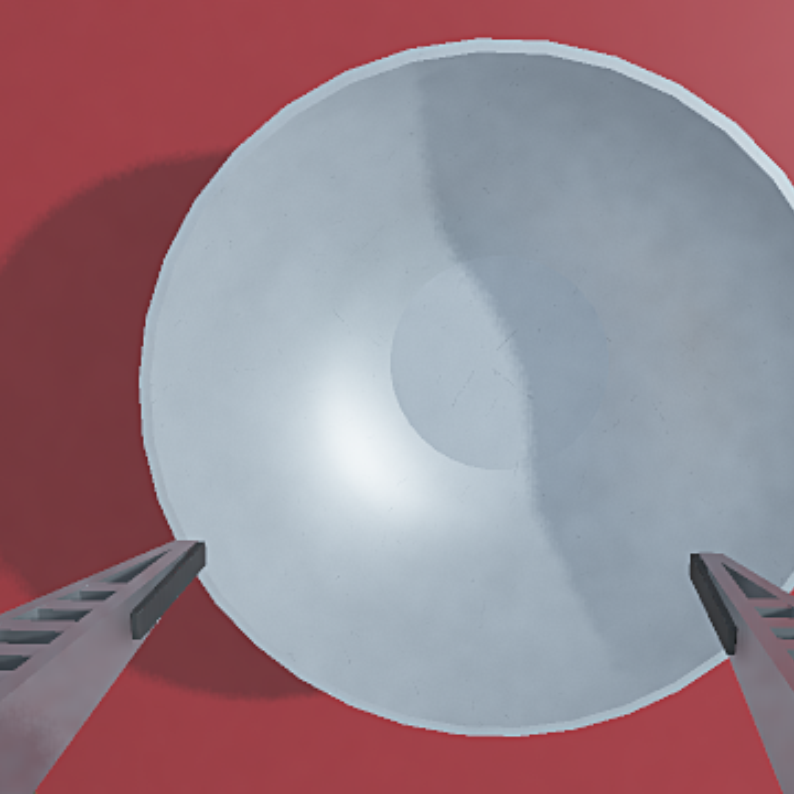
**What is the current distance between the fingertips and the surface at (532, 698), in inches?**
5.6 inches

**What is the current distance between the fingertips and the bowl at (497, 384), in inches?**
6.7 inches

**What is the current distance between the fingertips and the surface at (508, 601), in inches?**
6.4 inches

